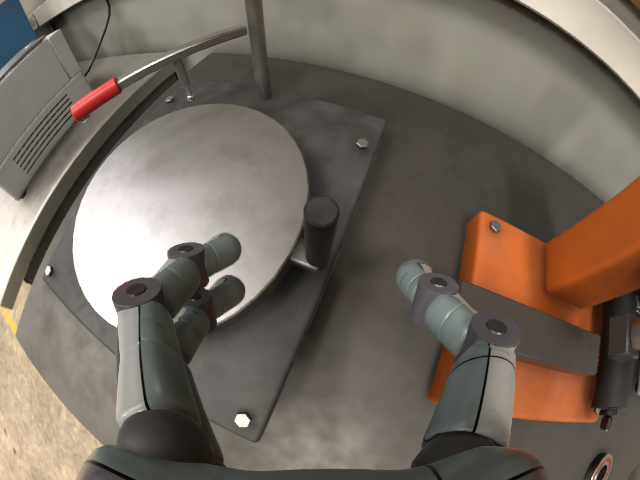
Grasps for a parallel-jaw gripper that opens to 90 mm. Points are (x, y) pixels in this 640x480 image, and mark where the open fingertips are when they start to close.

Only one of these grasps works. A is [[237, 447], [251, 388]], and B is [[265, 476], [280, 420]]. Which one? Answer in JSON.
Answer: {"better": "A", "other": "misses"}

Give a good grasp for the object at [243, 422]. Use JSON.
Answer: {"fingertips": [[228, 404], [260, 432]]}

